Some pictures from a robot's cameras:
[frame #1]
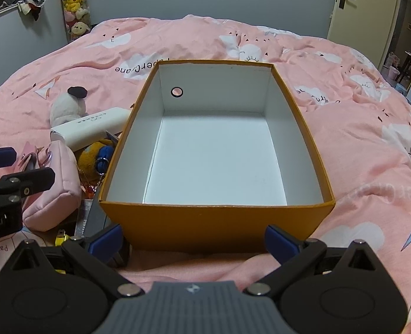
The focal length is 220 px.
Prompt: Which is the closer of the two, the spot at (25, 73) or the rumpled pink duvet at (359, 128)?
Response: the rumpled pink duvet at (359, 128)

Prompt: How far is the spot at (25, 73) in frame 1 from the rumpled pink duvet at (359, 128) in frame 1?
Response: around 0.917 m

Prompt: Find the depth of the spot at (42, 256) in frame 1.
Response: around 0.059 m

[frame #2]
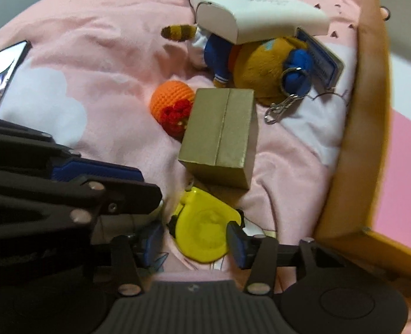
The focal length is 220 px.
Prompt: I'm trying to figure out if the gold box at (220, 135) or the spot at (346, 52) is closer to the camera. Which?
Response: the gold box at (220, 135)

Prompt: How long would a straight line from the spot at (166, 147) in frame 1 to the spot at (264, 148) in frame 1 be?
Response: around 0.175 m

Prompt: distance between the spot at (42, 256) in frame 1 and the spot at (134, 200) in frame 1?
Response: around 0.227 m

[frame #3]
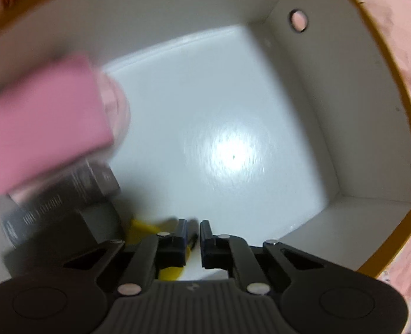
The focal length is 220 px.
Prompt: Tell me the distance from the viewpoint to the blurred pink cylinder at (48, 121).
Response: around 0.118 m

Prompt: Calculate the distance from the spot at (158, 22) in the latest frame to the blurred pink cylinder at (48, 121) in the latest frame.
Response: around 0.120 m

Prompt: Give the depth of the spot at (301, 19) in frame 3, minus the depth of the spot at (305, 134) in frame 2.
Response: -0.041 m

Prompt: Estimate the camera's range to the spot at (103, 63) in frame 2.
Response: around 0.164 m

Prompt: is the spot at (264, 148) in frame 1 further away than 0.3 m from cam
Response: yes

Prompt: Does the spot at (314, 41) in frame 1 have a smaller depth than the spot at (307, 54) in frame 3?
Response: no

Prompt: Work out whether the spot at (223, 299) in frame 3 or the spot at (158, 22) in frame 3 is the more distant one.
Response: the spot at (158, 22) in frame 3

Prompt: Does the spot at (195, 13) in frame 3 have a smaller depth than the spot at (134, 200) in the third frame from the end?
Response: yes

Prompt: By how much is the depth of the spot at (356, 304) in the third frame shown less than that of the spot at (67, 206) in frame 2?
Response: 0.026 m

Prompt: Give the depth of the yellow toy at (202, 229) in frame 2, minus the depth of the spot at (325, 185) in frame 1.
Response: -0.056 m

